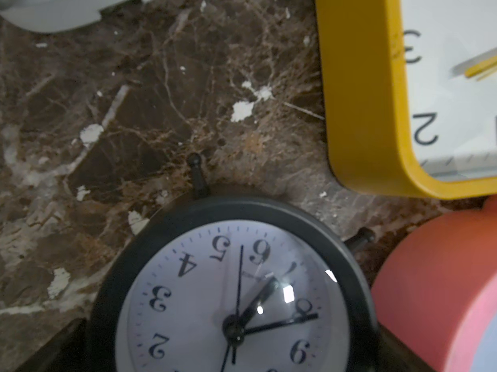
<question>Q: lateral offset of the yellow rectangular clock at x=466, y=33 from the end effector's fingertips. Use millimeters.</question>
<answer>84 millimeters to the right</answer>
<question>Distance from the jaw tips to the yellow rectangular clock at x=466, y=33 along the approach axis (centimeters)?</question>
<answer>4 centimeters</answer>
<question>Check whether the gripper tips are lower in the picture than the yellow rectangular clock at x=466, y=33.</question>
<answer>yes</answer>
